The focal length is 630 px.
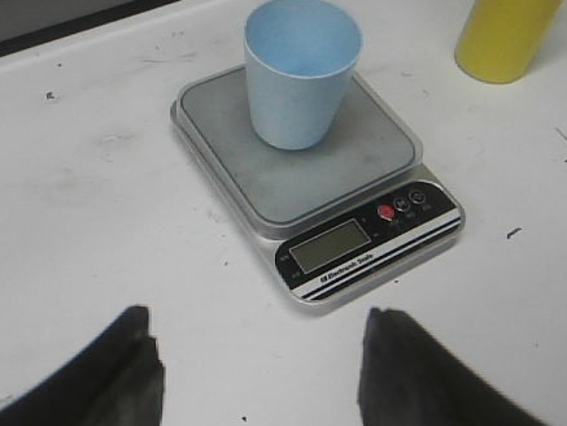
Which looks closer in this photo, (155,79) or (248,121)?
(248,121)

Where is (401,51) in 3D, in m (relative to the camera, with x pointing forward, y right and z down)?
(0.577, 0.107, -0.146)

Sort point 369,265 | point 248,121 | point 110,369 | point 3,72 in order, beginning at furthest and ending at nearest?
point 3,72 → point 248,121 → point 369,265 → point 110,369

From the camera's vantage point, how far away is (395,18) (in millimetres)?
603

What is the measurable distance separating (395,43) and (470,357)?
0.987ft

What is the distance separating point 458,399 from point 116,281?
1.180 ft

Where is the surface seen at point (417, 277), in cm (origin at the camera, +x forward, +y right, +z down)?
(44.2, 9.2, 4.4)

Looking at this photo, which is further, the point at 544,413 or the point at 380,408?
the point at 544,413

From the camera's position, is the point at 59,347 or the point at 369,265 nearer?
the point at 59,347

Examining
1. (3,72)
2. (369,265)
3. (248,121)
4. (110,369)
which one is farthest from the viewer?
(3,72)

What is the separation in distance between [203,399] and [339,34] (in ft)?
0.80

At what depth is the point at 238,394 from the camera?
0.38 meters

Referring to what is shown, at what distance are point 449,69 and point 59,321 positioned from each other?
0.39 meters

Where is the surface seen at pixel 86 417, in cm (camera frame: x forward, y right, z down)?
(8.0, -2.5, 2.6)

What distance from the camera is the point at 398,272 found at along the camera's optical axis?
442 millimetres

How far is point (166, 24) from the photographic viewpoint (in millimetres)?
567

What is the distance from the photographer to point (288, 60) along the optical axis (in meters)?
0.45

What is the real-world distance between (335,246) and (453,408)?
0.34m

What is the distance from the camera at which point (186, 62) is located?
21.34 inches

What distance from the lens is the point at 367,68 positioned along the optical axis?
1.839 feet

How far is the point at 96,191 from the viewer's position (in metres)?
0.46

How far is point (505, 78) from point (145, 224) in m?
0.33

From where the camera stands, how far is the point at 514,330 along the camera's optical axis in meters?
0.43
